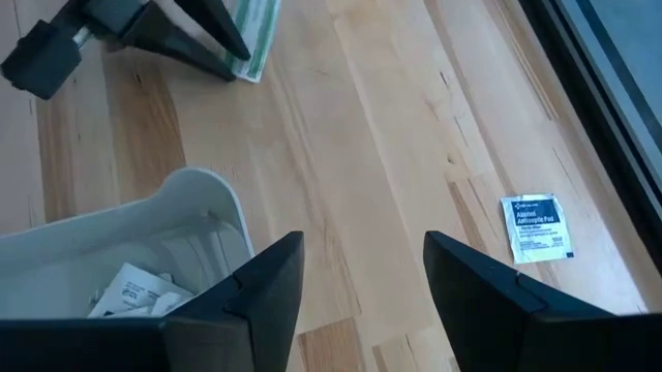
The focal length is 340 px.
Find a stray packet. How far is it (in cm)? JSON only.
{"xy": [536, 226], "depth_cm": 25.1}
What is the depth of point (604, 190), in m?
0.271
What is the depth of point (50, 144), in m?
0.222
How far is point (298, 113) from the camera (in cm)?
25.4
